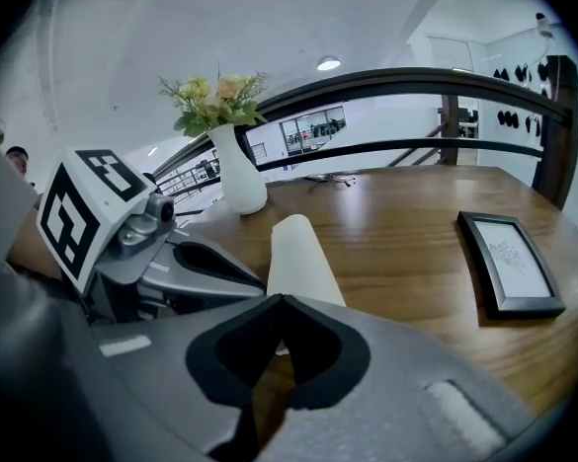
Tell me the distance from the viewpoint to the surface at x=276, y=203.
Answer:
14.2 in
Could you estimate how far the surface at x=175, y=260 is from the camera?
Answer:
4.0 in
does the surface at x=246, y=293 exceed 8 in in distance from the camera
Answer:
no
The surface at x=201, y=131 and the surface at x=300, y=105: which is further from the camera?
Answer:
the surface at x=300, y=105
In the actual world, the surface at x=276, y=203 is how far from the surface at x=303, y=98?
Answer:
14.3 in
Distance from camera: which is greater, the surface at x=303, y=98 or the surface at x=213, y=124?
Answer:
the surface at x=303, y=98
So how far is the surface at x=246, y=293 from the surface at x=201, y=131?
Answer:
12.2 in
